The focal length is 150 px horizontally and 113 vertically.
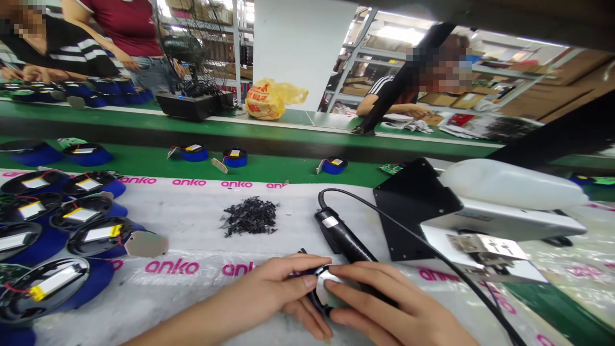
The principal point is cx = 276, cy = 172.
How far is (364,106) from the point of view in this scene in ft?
2.890

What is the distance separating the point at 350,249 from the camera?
0.702 feet

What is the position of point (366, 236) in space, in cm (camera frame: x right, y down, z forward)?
(15.6, 14.8, 26.1)

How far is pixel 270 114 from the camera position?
24.95 inches

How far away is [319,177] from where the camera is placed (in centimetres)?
39.3

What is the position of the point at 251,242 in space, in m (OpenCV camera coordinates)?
(-0.040, 0.145, 0.234)

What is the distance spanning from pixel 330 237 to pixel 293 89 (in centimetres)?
69.9

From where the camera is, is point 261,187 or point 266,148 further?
point 266,148

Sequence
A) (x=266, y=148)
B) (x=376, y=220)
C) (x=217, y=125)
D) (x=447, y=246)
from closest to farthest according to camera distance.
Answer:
(x=447, y=246) < (x=376, y=220) < (x=266, y=148) < (x=217, y=125)

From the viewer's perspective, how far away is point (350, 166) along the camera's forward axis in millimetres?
447

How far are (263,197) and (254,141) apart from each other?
287mm

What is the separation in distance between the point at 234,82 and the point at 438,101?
245.0 cm

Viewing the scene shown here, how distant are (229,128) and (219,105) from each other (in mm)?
161

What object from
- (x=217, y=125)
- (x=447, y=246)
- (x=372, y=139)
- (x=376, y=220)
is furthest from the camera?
(x=372, y=139)

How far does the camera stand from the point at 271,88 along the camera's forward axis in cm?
54.9

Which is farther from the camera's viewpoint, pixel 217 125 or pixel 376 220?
pixel 217 125

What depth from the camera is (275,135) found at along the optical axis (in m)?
0.591

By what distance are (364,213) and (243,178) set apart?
0.275 metres

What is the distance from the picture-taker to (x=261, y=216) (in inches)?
10.02

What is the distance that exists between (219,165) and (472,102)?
3.107 metres

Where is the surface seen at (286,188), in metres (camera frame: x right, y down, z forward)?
(0.020, 0.048, 0.326)

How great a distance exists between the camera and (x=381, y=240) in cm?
25.7

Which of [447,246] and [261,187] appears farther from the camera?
[261,187]
